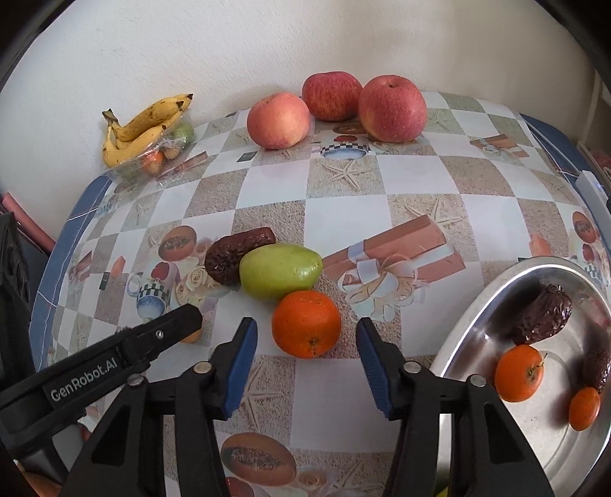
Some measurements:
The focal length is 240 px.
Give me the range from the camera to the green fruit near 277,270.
13.5 cm

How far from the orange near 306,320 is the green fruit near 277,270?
3.5 cm

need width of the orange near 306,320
3.8 cm

